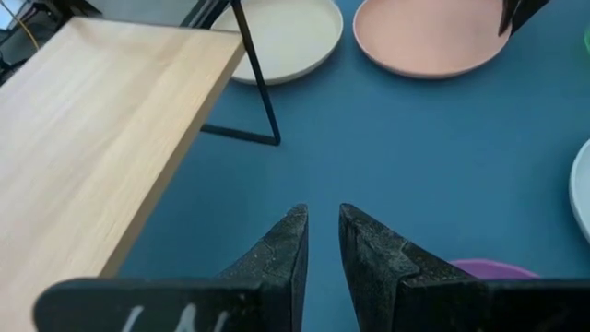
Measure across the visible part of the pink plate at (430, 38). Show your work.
Actual size ≈ 18.2 cm
Edges: (357, 39), (507, 39)
Size in the image = 507 − 357 = 150 px
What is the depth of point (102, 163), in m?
0.197
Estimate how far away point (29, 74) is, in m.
0.261
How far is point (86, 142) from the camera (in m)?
0.210
